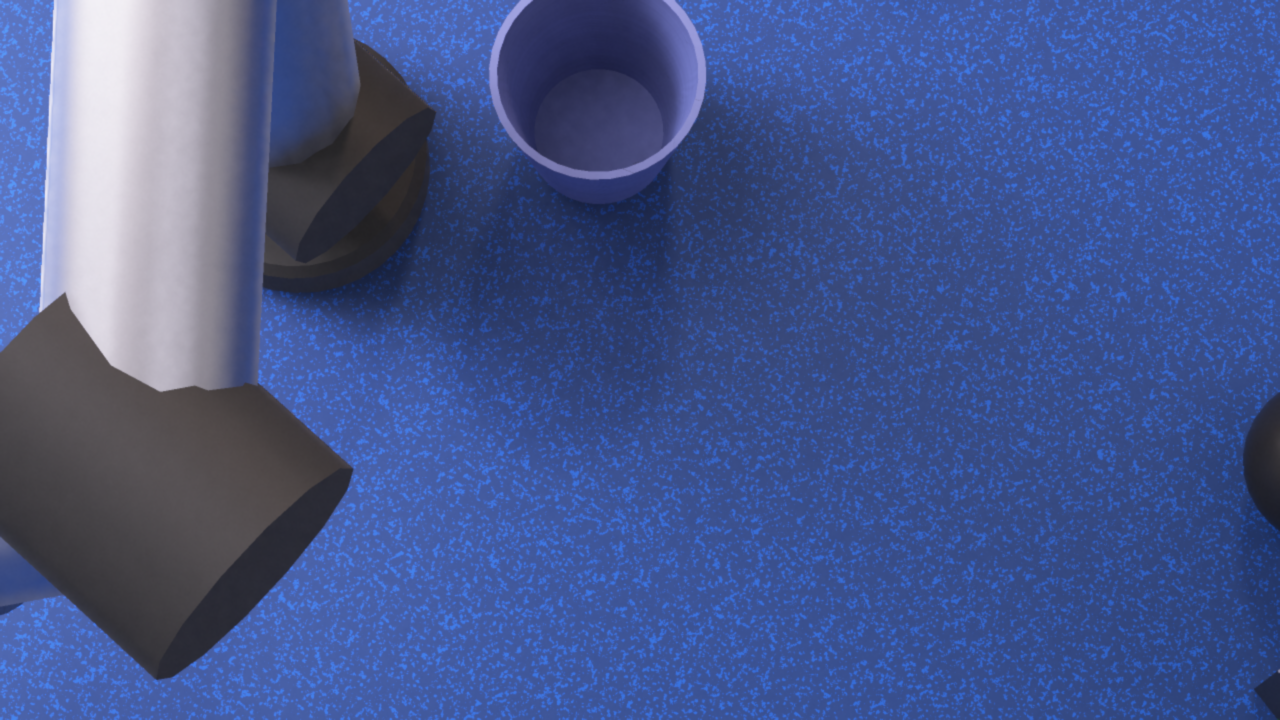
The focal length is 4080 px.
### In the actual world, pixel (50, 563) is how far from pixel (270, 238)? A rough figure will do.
About 0.5 meters.

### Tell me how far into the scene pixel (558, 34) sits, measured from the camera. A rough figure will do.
The depth is 1.6 meters.

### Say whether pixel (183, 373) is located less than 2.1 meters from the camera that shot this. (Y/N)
Y

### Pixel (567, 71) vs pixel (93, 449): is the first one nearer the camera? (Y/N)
N

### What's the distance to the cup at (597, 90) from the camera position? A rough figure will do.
Roughly 1.6 meters.

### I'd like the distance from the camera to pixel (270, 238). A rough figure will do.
Depth: 1.6 meters.

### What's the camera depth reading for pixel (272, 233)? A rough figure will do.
1.5 meters or so.

